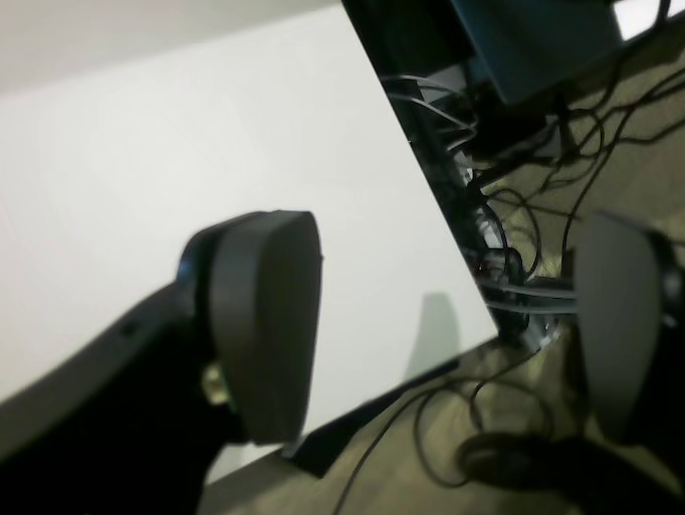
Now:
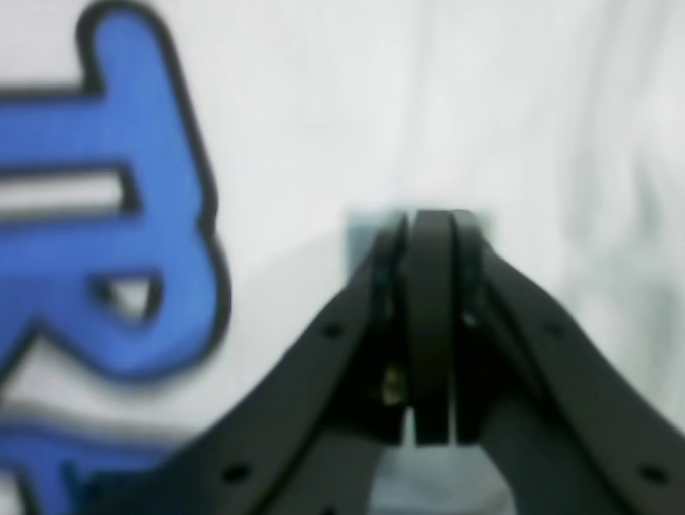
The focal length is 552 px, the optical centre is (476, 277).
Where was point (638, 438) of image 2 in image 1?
on the gripper
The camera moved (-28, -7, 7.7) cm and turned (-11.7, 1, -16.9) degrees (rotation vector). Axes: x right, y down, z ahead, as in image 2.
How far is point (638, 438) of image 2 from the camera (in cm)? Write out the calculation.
In image 1: it moves with the camera, so can't triangulate
Depth by eye ~ 6.4 cm
